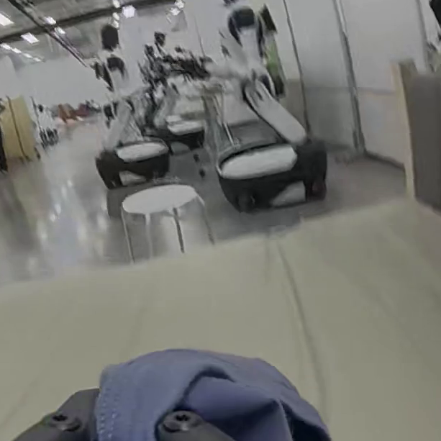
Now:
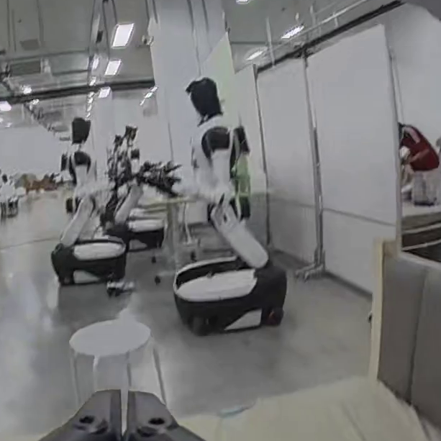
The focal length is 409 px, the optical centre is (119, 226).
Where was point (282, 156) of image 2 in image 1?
[312, 45]
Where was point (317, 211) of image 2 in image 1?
[351, 93]
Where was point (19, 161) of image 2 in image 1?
[52, 93]
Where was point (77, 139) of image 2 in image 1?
[108, 47]
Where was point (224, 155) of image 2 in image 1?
[251, 33]
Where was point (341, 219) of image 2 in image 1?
[375, 98]
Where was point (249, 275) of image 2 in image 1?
[289, 151]
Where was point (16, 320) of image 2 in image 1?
[68, 224]
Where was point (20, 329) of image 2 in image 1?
[73, 230]
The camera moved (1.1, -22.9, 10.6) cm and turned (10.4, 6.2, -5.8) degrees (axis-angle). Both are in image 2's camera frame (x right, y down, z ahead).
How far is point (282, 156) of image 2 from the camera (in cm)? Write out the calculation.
Same point in image 1: (312, 45)
Lens distortion: too large to triangulate
Estimated depth ~ 364.6 cm
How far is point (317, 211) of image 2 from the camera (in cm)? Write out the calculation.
Same point in image 1: (351, 93)
Lens distortion: too large to triangulate
Estimated depth ~ 314.8 cm
